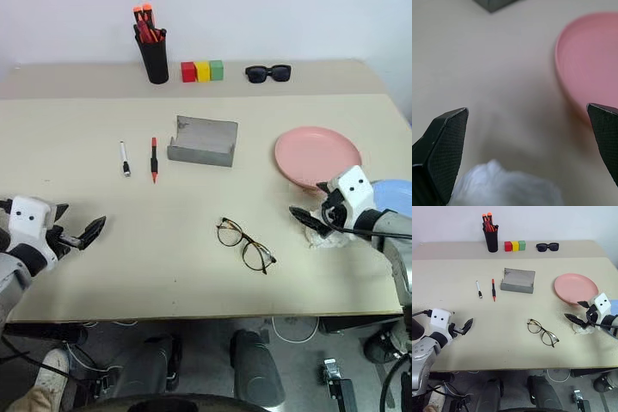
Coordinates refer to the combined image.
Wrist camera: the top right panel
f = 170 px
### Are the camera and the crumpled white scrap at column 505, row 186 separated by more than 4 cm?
Yes

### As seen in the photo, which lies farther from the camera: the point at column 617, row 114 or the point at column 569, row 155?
Looks like the point at column 569, row 155.

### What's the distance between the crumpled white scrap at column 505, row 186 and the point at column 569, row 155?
Roughly 5.3 cm.

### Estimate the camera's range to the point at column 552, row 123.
Close to 15.1 cm.

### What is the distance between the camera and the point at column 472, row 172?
I'd say 10.8 cm.

